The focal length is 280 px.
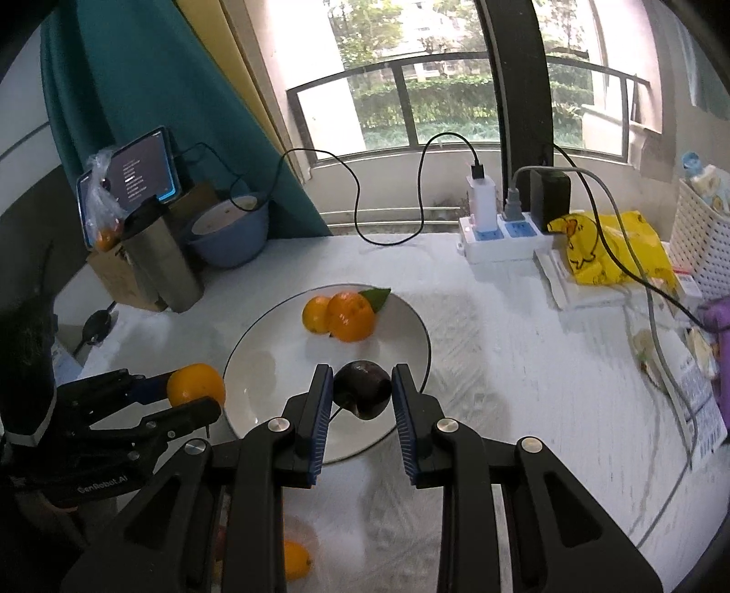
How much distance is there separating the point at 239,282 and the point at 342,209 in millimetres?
1735

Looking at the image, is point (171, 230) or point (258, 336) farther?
point (171, 230)

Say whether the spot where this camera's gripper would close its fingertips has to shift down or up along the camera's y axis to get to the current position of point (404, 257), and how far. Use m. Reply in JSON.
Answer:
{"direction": "up", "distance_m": 0.087}

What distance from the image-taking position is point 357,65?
4.410 feet

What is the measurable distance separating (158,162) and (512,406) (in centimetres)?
65.1

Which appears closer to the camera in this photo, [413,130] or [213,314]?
[213,314]

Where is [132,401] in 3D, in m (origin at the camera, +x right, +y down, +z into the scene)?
(-0.169, 0.076, 0.145)

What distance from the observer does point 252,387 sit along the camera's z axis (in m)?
0.229

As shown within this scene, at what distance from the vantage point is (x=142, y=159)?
0.380 m

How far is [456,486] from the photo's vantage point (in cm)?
5.4

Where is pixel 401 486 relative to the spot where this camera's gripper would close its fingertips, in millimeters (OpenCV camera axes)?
(25, 86, 22)

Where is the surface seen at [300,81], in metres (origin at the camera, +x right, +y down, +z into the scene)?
(-0.424, -1.510, 1.501)

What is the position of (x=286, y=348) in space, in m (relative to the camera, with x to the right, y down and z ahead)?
(-0.072, 0.049, 0.264)

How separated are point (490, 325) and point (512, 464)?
0.184m

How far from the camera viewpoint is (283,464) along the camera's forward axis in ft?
0.217

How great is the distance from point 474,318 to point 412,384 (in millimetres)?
165

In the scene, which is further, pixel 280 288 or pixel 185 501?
pixel 280 288

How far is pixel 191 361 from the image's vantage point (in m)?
0.285

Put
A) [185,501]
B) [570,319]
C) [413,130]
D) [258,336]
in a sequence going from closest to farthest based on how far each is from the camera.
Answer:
[185,501]
[570,319]
[258,336]
[413,130]

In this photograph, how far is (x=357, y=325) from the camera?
0.230 m

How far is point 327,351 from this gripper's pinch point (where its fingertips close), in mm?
125

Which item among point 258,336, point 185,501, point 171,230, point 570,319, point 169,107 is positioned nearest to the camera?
point 185,501

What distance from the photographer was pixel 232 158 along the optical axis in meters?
0.412

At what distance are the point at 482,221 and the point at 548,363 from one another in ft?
0.576

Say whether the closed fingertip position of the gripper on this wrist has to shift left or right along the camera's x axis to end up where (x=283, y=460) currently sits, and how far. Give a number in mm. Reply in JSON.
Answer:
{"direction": "left", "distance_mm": 23}

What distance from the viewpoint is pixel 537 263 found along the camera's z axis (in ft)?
0.885

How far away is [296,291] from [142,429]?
0.250m
